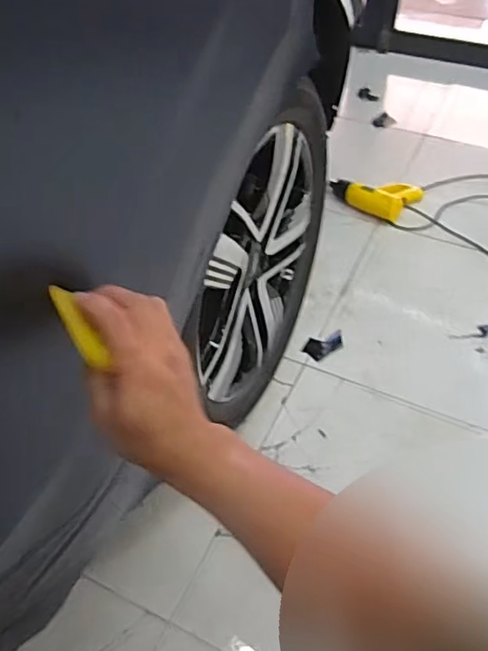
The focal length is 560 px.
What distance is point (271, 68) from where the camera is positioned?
1.837ft

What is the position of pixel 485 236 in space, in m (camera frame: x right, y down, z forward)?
(0.793, -0.298, 1.795)

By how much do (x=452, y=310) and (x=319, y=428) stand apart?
50.5 cm

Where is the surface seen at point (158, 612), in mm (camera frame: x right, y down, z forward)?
(-142, 478, 978)

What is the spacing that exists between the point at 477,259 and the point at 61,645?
4.361 ft

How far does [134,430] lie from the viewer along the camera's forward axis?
0.39 metres

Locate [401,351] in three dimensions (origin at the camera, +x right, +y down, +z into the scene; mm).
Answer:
(392, 59, 1380)

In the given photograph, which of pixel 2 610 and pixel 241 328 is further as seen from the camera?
pixel 241 328

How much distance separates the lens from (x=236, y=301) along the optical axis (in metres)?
1.00

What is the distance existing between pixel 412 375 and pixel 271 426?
380 millimetres

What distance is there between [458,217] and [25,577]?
1674 millimetres

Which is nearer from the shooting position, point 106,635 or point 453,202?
point 106,635

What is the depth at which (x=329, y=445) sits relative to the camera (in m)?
1.18

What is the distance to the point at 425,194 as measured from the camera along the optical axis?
1802 millimetres

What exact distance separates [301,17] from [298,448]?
2.725ft

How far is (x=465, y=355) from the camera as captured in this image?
4.482 feet

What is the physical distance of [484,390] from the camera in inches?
52.24

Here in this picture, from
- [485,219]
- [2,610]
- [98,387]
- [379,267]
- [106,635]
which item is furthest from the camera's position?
[485,219]

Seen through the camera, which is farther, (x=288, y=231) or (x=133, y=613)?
(x=288, y=231)

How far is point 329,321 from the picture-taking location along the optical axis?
141.4 centimetres

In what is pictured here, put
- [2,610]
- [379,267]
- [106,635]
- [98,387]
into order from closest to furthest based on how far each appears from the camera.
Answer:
[98,387] → [2,610] → [106,635] → [379,267]

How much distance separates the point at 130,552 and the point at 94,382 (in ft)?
2.32

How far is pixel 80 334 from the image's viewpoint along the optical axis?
38.7 cm
